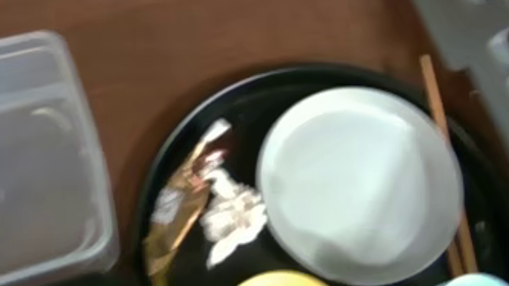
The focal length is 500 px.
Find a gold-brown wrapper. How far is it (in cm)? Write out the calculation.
Position in the image: (181, 201)
Opposite edges: (149, 275), (216, 121)
Span in pixels = sqrt((216 - 149)^2 + (275 - 121)^2) = 168 px
Physical span ≈ 14.8 cm
Distance = focal length * physical span / span in pixels = 500 * 14.8 / 168 = 44.0 cm
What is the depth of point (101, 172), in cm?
36.6
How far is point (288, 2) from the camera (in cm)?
54.0
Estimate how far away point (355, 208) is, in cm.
46.5
